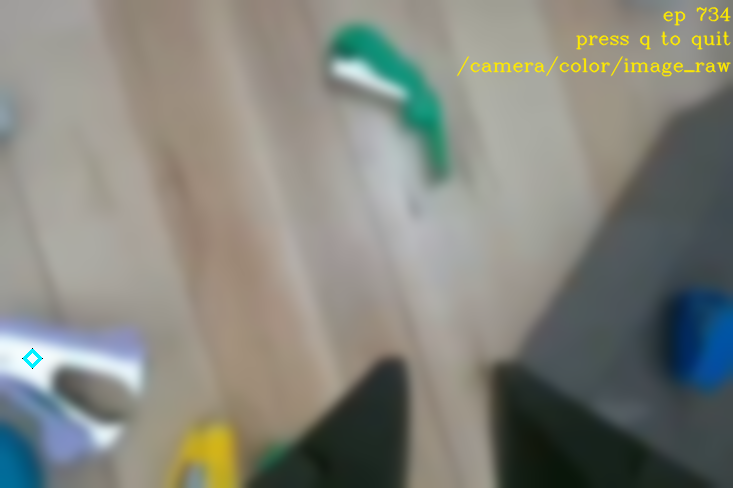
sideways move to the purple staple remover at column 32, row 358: Left 5.2 inches.
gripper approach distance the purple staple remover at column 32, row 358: 4.3 inches.
